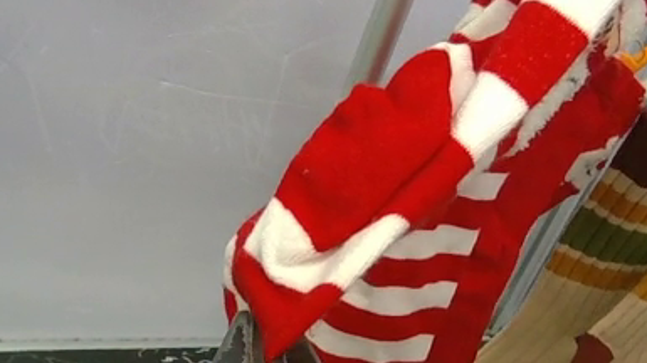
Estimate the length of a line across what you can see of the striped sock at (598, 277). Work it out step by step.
True span ≈ 5.2 cm
Opposite edges: (556, 247), (623, 295)
Span in pixels = √((623 − 556)² + (295 − 247)²) = 82 px
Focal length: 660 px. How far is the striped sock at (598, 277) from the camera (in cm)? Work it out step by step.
Distance from the camera = focal length × true span ÷ span in pixels = 660 × 5.2 ÷ 82 = 41.9 cm
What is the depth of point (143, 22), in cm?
48.7
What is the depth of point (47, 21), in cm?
46.3
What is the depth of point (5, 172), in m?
0.508
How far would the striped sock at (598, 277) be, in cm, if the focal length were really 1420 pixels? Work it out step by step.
Distance from the camera = focal length × true span ÷ span in pixels = 1420 × 5.2 ÷ 82 = 90.0 cm
